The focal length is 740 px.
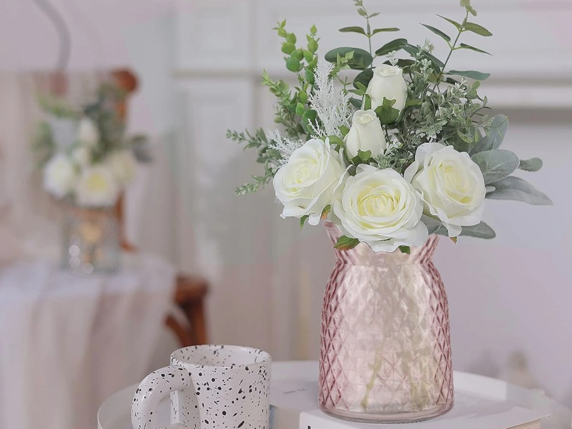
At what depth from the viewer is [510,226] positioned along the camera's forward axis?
1.42 meters

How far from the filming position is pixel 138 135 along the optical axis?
203cm

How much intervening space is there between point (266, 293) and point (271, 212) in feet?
0.75

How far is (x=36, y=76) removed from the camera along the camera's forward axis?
1.93 metres

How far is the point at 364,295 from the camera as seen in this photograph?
805 millimetres

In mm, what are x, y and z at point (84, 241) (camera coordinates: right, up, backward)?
(-508, -67, -1858)

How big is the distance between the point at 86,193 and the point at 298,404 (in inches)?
45.2

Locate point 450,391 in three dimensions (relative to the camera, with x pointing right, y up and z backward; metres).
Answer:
(0.19, -0.20, -0.83)

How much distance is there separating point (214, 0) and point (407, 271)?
142 centimetres

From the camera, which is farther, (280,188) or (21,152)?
(21,152)

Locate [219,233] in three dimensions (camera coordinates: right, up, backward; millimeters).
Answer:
(-191, -55, -2105)

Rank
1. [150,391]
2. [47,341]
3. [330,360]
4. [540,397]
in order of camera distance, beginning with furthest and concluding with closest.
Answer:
[47,341] > [540,397] > [330,360] > [150,391]

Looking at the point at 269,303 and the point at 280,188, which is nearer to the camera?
the point at 280,188

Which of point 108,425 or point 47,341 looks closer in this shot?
point 108,425

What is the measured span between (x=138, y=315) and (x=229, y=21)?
0.82 m

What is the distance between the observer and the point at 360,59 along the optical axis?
0.83 meters

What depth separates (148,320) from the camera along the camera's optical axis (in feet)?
5.95

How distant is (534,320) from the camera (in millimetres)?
1396

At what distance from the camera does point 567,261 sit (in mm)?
1347

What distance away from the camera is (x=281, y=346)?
1.99 m

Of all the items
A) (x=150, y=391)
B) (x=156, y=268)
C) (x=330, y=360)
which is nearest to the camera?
(x=150, y=391)

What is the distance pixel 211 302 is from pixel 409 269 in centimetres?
139

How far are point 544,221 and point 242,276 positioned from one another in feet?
3.09
